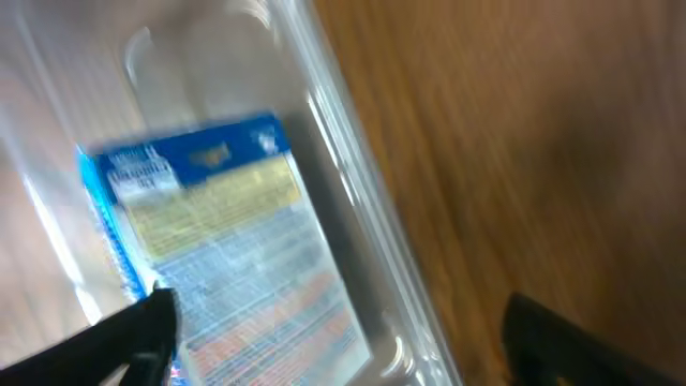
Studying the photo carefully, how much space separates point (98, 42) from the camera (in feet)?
0.783

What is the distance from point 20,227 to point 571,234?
399 millimetres

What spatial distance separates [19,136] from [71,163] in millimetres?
39

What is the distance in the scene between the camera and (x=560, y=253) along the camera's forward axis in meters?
0.256

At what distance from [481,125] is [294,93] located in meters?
0.136

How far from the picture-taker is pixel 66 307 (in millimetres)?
249

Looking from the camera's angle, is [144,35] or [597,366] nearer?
[597,366]

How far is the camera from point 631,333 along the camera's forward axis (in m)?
0.261

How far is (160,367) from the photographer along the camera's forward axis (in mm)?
86

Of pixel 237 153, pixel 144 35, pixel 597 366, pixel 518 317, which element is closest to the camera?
pixel 597 366

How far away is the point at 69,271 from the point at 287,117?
0.632 feet

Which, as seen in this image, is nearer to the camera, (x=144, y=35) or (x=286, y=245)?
(x=286, y=245)

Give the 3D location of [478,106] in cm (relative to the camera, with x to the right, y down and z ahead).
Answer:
(9.9, -6.1, 24.8)

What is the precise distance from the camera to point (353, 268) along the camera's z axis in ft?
0.830

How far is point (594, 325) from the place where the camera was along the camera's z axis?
26.0 centimetres

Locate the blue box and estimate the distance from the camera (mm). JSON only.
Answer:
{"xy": [224, 257], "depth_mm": 187}

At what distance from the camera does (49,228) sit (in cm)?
24.5

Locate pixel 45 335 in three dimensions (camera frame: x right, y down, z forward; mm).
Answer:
(-214, 104, 250)

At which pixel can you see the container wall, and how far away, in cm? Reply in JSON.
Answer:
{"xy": [354, 214], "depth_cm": 25.1}
